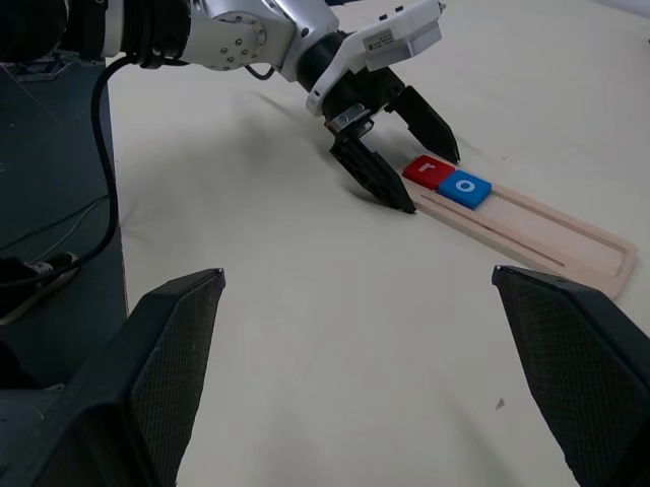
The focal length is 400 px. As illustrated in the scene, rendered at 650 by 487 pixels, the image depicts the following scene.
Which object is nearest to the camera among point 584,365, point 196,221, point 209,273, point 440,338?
point 584,365

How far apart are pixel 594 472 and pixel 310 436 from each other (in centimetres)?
14.5

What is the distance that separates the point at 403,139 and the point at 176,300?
1.079ft

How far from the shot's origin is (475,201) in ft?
0.953

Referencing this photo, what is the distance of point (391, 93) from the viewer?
1.000ft

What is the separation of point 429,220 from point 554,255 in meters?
0.085

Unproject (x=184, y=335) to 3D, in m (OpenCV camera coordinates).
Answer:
(-0.025, 0.017, 0.075)

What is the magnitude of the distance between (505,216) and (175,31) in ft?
0.881

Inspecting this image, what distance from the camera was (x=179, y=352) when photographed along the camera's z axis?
72 mm

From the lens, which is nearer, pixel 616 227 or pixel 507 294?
pixel 507 294

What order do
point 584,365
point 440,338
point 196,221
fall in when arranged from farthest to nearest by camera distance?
point 196,221
point 440,338
point 584,365

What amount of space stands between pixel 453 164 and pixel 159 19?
0.247m

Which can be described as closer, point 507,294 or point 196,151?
point 507,294

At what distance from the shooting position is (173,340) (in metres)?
0.069

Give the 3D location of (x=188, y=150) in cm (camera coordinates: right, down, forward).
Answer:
(-12.1, -8.5, 36.8)

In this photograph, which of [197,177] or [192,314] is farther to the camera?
[197,177]

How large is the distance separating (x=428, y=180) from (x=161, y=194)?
0.214 metres

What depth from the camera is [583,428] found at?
6.9cm

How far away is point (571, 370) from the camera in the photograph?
7.2 cm

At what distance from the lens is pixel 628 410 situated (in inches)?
2.34

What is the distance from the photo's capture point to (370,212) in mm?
304

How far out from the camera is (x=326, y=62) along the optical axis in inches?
12.04

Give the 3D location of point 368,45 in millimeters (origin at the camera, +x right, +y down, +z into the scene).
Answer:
(32, -134, 269)
